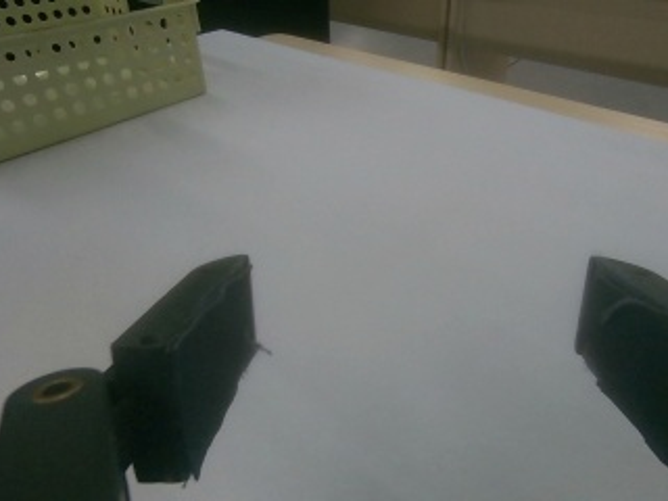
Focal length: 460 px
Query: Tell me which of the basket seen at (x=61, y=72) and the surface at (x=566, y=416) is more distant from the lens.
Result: basket seen at (x=61, y=72)
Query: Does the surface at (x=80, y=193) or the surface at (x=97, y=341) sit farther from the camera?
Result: surface at (x=80, y=193)
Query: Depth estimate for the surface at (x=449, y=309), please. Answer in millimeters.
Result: 215
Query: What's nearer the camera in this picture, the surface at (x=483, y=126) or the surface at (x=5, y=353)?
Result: surface at (x=5, y=353)
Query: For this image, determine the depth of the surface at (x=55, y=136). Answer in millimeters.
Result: 383
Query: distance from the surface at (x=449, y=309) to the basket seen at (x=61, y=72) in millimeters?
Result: 346
